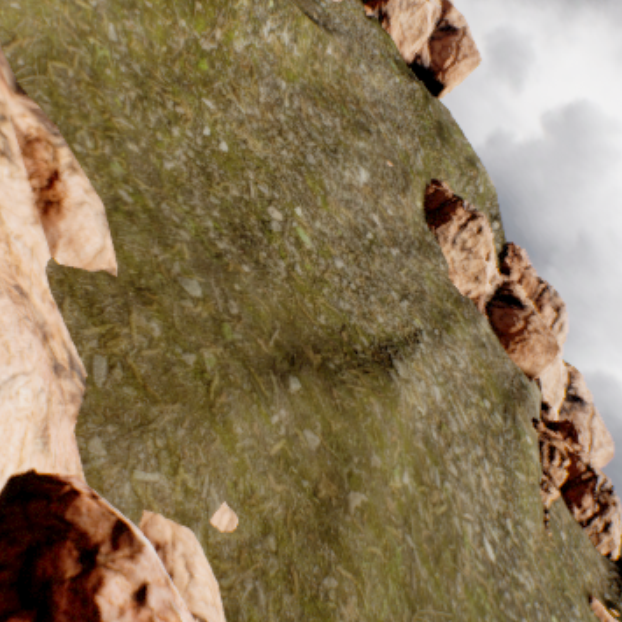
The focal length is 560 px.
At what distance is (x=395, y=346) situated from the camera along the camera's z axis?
38306mm

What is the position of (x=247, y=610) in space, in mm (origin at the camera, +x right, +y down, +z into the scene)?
(-1960, 9217, 17973)

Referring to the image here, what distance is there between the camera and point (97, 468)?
16.4 metres

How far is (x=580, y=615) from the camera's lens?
40.8 metres

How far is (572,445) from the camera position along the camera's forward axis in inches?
2262

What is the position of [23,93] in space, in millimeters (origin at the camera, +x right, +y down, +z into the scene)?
(-11112, -8444, 21038)

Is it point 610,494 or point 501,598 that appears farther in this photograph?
point 610,494

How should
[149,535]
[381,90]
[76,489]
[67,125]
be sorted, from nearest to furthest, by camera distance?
[76,489] → [149,535] → [67,125] → [381,90]

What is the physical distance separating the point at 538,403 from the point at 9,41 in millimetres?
56745

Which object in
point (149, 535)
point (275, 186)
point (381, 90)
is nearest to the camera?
point (149, 535)

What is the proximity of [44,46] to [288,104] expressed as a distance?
24.4m

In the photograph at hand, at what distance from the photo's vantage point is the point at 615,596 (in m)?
49.4

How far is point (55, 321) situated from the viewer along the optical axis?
1757 cm

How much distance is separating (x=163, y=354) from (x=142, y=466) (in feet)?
15.8

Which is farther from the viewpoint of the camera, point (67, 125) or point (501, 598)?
point (501, 598)

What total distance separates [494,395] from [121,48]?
38693mm

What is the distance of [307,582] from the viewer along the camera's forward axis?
20.6m

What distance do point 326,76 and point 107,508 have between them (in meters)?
54.4

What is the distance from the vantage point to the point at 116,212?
24.9 m

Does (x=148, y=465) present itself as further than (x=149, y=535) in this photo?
Yes

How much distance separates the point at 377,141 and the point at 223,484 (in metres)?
48.0

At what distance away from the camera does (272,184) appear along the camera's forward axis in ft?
129

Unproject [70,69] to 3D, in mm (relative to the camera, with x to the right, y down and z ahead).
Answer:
(-12057, -12200, 27283)
